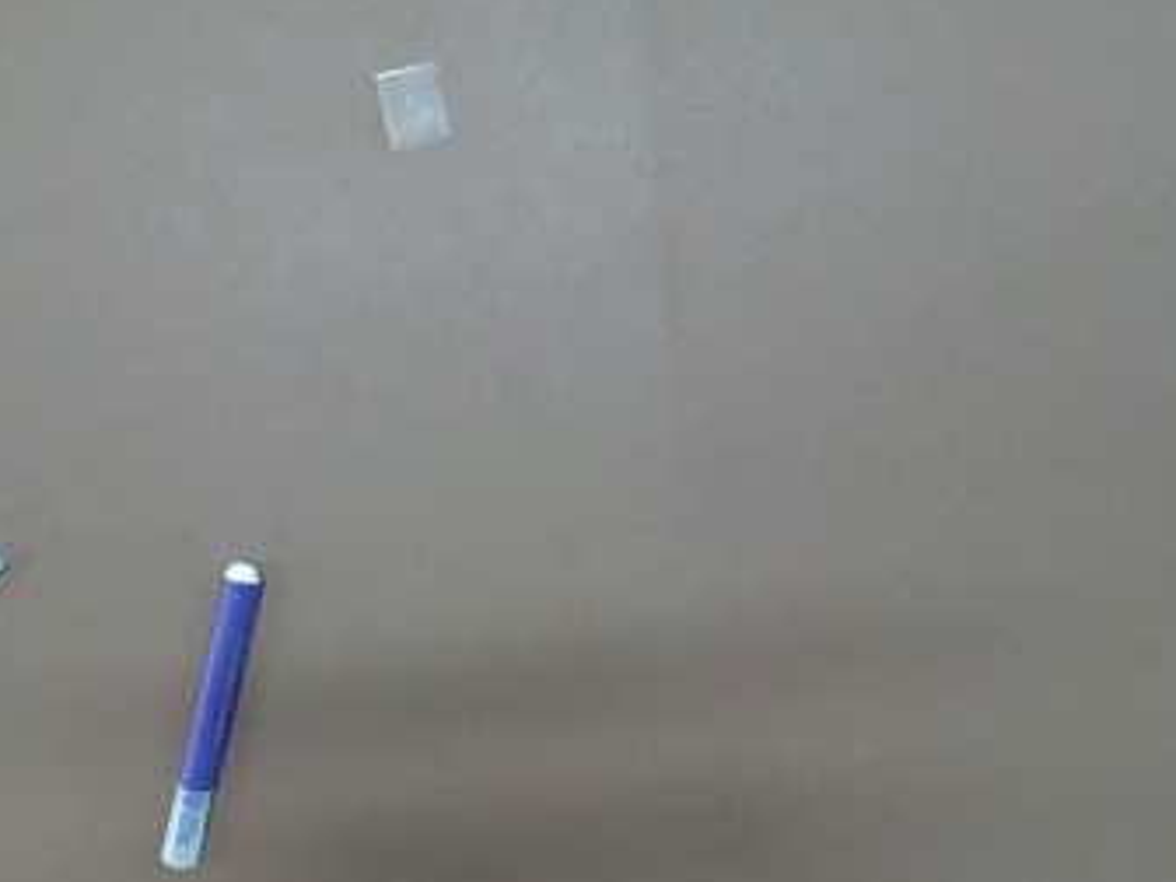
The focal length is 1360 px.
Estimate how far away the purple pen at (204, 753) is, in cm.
59.2
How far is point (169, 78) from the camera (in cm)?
53.1
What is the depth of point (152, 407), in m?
0.55
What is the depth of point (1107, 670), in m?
0.55
